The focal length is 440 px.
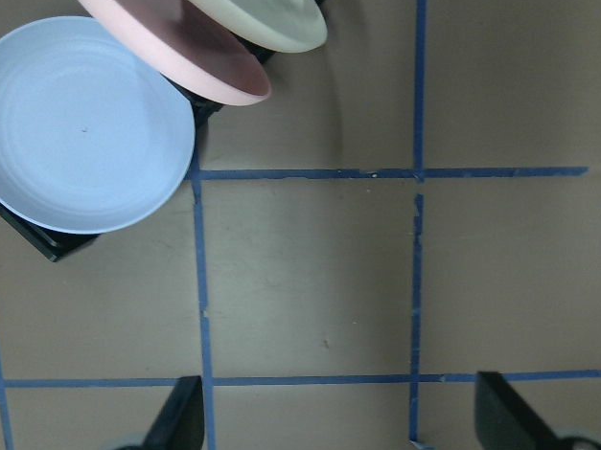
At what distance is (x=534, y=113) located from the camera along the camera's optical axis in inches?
18.60

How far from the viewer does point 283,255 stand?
495 mm

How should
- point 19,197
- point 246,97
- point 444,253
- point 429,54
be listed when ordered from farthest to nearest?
point 444,253 > point 429,54 > point 19,197 > point 246,97

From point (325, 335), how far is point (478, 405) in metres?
0.377

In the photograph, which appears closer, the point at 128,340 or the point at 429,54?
the point at 429,54

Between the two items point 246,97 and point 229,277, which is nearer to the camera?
point 246,97

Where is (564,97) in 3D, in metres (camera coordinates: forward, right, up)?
(0.470, 0.279, 0.136)

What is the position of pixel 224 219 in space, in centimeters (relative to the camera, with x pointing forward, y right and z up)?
(48.7, -8.3, 0.6)

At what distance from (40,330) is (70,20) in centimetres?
33.4

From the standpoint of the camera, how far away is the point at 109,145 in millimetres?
444

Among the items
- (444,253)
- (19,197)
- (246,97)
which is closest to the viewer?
(246,97)

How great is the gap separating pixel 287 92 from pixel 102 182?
8.21 inches

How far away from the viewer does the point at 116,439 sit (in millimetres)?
530

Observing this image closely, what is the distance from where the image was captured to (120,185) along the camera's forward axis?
0.444m

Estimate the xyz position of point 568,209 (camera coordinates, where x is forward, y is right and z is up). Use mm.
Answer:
(490, 297, 18)

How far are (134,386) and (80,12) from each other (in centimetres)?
41.1

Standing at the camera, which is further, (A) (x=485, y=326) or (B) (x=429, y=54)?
(A) (x=485, y=326)

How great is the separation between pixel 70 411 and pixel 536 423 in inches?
21.80

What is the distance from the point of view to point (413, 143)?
1.561 ft

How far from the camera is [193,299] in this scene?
1.646 ft

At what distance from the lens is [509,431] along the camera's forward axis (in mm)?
121

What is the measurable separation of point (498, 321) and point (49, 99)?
1.750ft

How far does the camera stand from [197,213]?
0.486m
